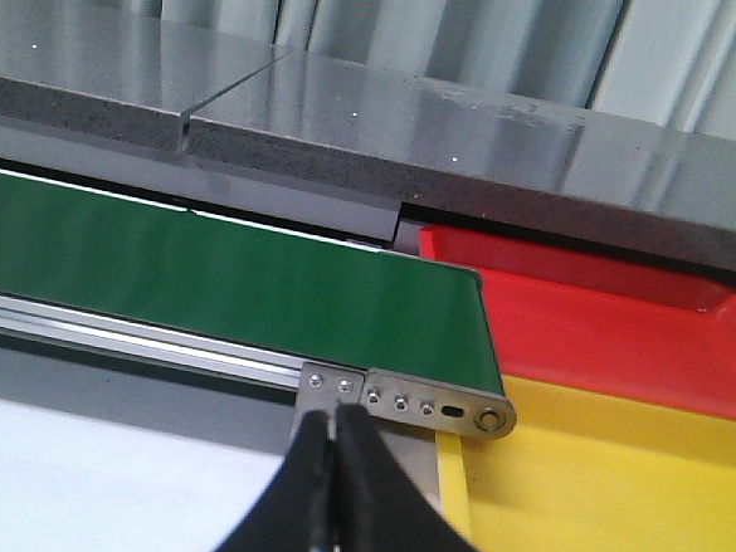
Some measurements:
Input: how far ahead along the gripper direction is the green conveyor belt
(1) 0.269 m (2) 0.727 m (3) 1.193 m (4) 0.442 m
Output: (1) 0.269 m
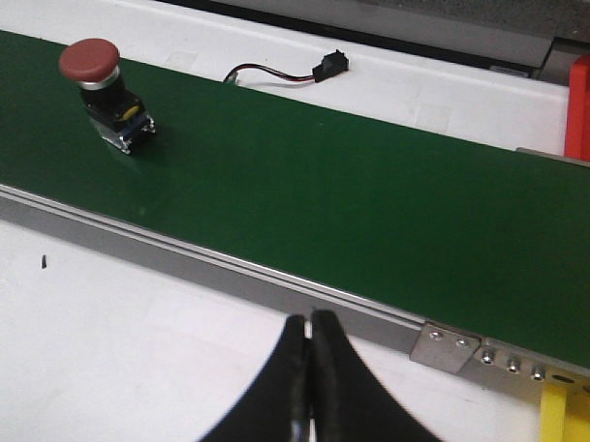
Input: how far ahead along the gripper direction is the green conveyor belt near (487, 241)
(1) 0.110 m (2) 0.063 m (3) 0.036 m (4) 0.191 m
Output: (4) 0.191 m
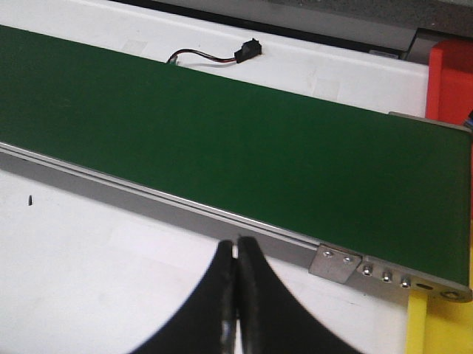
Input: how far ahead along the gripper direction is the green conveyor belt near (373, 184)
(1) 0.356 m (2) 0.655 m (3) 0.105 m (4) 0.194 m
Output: (4) 0.194 m
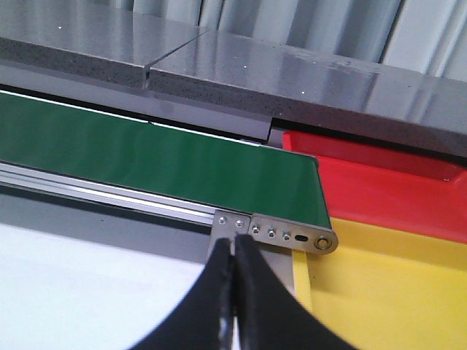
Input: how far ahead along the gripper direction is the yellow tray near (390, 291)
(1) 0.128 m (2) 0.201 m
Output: (2) 0.201 m
